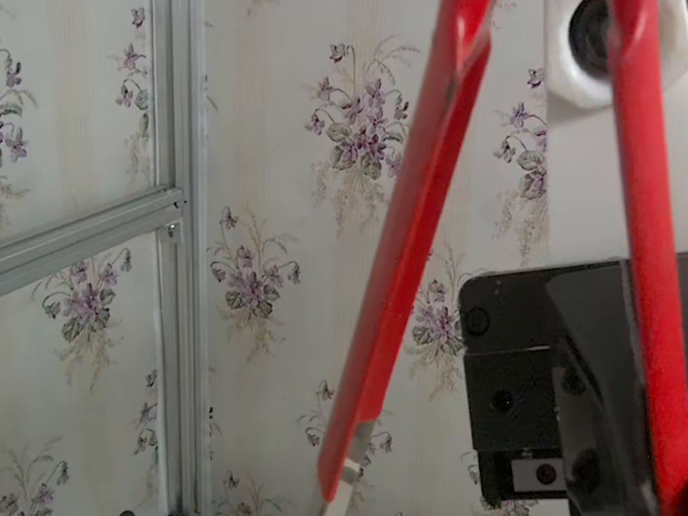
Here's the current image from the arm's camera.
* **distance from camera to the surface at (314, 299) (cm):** 80
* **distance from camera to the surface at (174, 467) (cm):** 91
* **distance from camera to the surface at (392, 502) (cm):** 83
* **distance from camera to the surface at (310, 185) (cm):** 76
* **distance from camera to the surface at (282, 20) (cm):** 72
